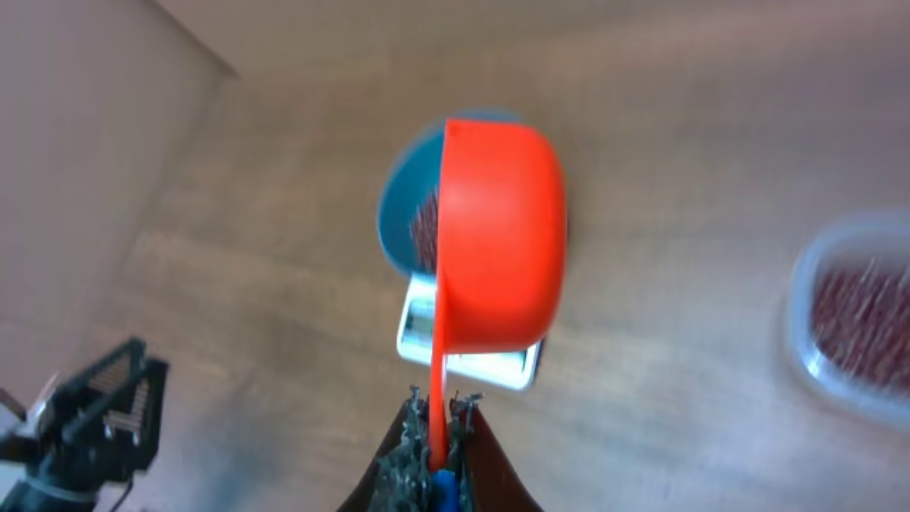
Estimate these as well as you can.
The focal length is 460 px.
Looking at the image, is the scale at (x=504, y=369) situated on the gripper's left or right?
right
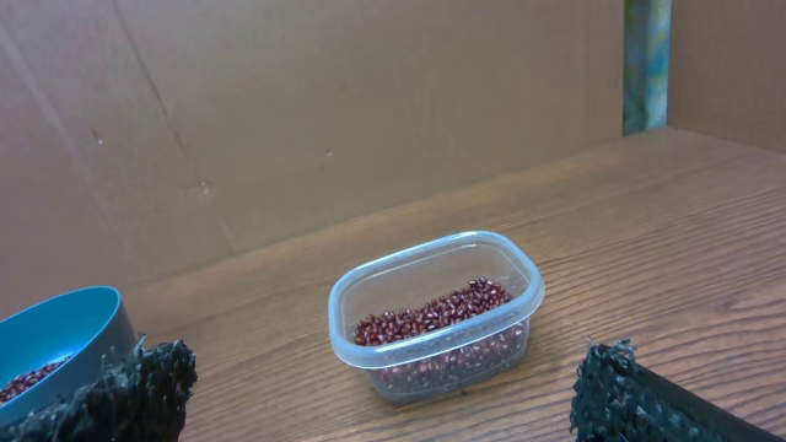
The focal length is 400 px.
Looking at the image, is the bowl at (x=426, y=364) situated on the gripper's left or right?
right
